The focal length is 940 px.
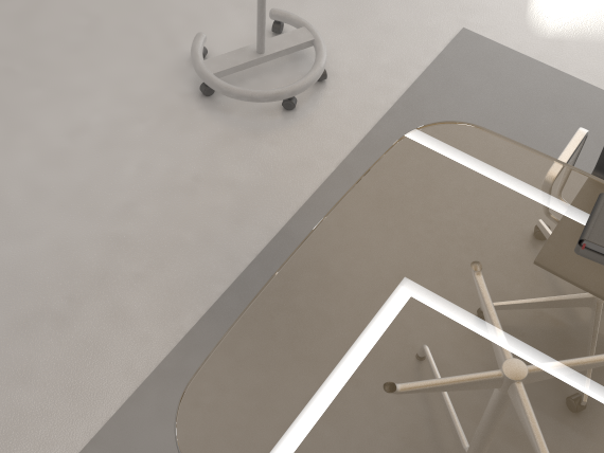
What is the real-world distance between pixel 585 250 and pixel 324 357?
29.9 inches

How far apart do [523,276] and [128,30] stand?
228 centimetres

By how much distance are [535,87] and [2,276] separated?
222 cm

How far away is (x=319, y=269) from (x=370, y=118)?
150cm

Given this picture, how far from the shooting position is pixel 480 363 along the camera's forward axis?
221 centimetres

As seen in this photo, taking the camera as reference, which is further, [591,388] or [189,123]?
[189,123]

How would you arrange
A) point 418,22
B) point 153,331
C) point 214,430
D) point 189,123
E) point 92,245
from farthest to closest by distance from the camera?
point 418,22 > point 189,123 > point 92,245 > point 153,331 > point 214,430

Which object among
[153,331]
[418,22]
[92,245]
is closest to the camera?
[153,331]

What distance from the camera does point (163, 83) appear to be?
12.5ft

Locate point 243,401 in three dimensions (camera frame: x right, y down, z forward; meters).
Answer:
(-0.13, 0.40, 2.11)

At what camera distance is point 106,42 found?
3.94 metres

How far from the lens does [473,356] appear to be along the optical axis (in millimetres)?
2217

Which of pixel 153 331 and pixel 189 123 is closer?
pixel 153 331

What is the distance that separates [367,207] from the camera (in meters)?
2.49

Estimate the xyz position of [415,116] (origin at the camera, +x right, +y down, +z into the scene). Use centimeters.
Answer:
(45, -43, 375)

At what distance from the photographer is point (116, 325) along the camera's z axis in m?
3.07

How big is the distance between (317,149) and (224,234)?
542 millimetres

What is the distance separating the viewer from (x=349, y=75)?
12.7 ft

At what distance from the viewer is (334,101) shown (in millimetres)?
3787

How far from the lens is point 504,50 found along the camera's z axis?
158 inches

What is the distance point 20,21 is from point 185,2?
704 mm

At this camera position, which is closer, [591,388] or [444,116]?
[591,388]

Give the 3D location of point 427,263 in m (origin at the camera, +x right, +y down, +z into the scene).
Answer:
(0.32, 0.09, 2.39)
